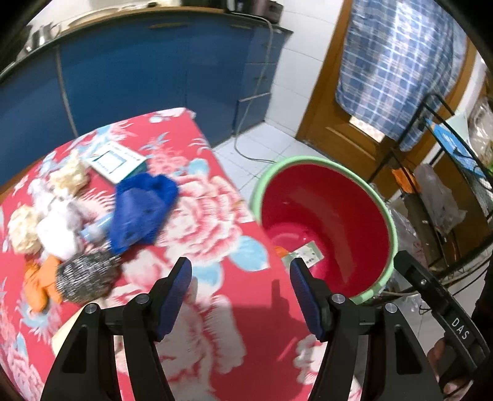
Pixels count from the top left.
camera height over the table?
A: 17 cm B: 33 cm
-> A
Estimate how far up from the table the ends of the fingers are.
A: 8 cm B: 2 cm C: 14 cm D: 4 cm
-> D
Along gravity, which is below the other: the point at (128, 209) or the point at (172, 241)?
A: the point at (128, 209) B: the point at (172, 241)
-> B
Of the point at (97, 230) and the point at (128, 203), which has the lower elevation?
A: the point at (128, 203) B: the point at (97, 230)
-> B
